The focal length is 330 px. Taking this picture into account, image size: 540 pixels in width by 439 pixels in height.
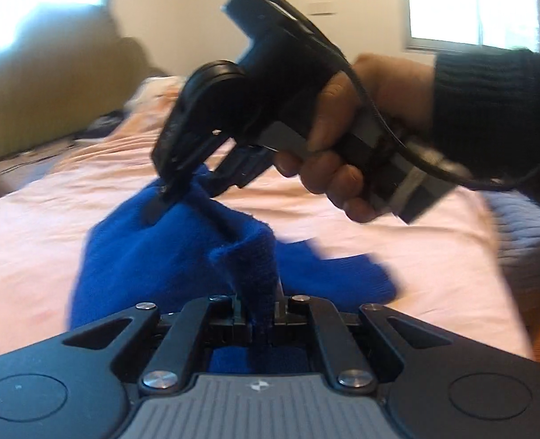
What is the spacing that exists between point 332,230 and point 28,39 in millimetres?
1713

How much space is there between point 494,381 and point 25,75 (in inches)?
71.47

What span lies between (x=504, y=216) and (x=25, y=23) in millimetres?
1940

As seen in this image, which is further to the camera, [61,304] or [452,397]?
[61,304]

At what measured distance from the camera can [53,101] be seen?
1.381 m

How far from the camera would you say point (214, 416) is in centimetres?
5.1

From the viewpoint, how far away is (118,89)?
1.800 metres

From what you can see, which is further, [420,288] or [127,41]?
[127,41]

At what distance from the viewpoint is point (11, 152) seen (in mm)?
1198

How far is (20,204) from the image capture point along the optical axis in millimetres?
498

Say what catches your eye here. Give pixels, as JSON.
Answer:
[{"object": "small blue knit sweater", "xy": [157, 257]}]

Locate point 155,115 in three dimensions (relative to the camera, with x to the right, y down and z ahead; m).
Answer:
(-0.361, -0.328, 0.975)

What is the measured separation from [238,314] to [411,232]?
12.41 inches

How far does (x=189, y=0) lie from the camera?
2195 mm

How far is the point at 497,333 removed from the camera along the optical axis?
0.206m

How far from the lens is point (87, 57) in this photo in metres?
1.521

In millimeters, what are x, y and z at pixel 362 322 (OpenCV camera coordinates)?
(27, 30, 91)

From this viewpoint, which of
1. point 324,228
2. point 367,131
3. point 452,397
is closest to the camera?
point 452,397
